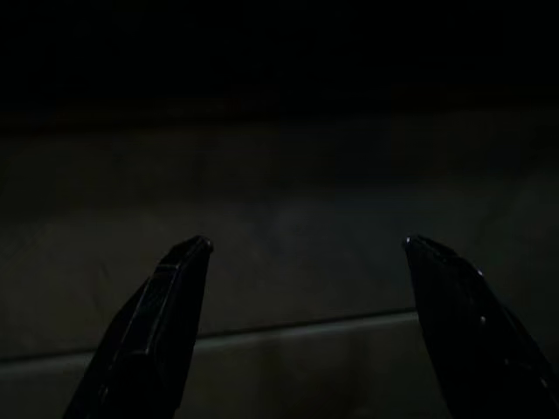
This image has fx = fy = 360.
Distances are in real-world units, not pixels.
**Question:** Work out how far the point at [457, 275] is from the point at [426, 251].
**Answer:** 1.5 centimetres.

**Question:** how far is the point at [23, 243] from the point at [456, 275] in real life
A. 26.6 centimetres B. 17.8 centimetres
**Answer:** B. 17.8 centimetres

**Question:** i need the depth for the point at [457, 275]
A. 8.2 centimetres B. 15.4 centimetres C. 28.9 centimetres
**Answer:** A. 8.2 centimetres

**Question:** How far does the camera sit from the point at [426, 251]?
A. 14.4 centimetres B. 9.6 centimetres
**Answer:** B. 9.6 centimetres

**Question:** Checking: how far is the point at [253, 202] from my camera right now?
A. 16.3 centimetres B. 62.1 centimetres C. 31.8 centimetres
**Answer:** A. 16.3 centimetres

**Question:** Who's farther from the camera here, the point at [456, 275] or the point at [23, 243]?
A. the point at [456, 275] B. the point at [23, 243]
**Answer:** B. the point at [23, 243]

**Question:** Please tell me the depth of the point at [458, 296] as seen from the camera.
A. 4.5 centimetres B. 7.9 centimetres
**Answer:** B. 7.9 centimetres

